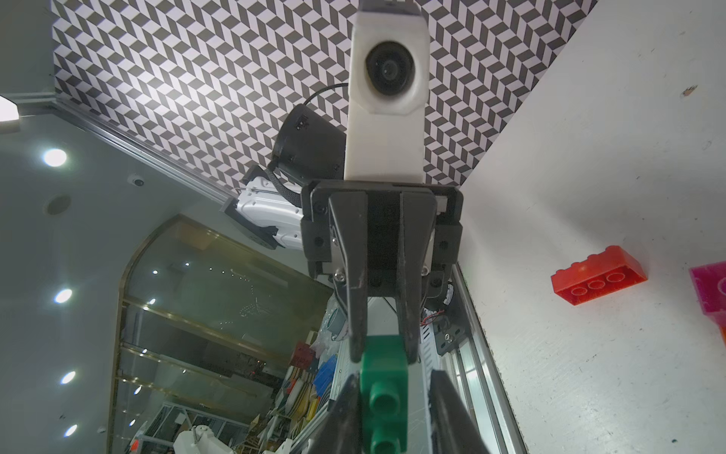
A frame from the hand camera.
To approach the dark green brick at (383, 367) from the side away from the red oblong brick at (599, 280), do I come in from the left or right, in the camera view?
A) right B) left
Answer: B
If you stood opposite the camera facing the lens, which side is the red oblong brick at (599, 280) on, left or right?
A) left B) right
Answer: A
